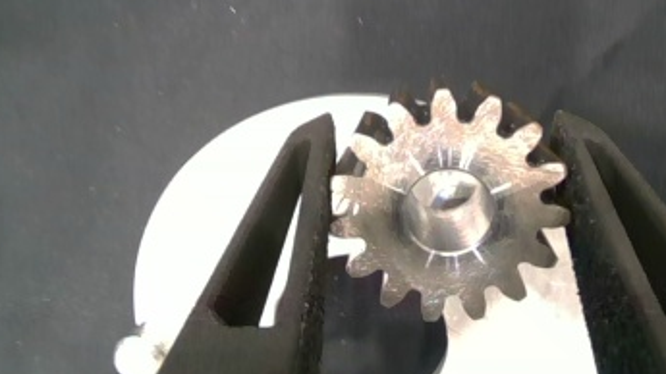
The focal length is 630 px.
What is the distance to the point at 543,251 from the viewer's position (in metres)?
0.107

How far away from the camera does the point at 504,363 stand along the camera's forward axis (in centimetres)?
17.1

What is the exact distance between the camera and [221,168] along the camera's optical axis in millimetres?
175

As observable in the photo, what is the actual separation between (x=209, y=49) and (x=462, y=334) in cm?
10.6

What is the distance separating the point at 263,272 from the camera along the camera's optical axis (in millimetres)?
92

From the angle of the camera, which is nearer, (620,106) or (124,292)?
(620,106)

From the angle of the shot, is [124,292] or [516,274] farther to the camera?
[124,292]

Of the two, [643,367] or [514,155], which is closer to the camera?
[643,367]

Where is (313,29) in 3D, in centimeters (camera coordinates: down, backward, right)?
(-4.3, -16.9, -0.5)

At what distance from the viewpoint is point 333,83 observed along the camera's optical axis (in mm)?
171

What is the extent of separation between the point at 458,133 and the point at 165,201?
0.105 metres

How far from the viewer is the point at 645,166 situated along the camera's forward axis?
6.19 inches

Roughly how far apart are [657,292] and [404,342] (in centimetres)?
10.3

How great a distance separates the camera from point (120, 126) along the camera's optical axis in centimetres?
19.0

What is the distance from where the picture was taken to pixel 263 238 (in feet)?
0.305

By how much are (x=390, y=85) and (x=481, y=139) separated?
0.222 ft

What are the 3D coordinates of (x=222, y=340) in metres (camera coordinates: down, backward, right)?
(0.018, -0.076, -0.013)
